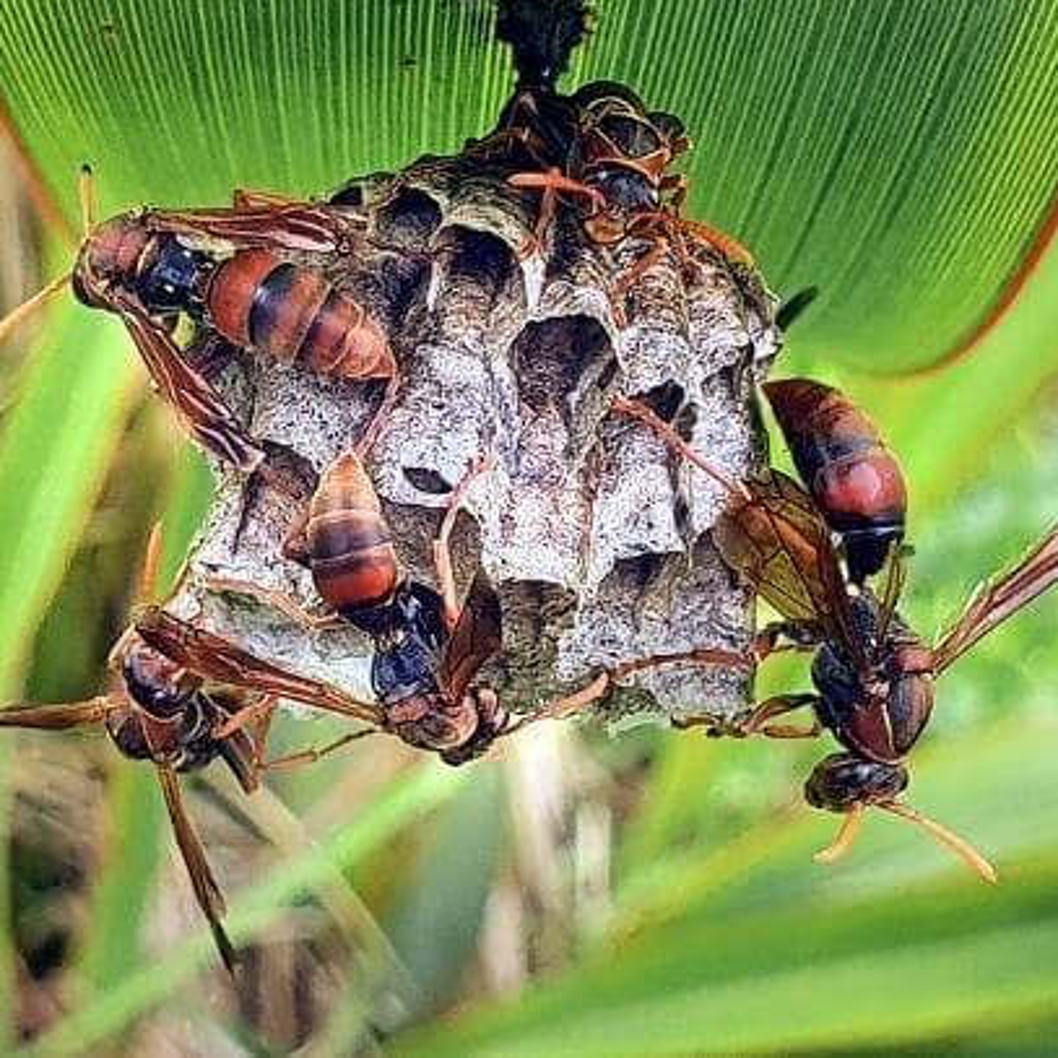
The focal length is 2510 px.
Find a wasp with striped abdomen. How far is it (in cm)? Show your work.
Pixel: (219, 300)
Edge pixels: (42, 289), (380, 326)
Size in the image = √((380 − 42)² + (326 − 289)²) = 340 px
Real size ≈ 1.6 cm
Depth = focal length × real size / size in the image = 2510 × 1.6 / 340 = 11.8 cm
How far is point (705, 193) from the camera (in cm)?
13.2
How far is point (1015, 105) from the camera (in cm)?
12.6
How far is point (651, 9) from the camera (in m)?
0.120
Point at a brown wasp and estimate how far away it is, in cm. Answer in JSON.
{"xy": [872, 625], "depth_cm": 12.5}
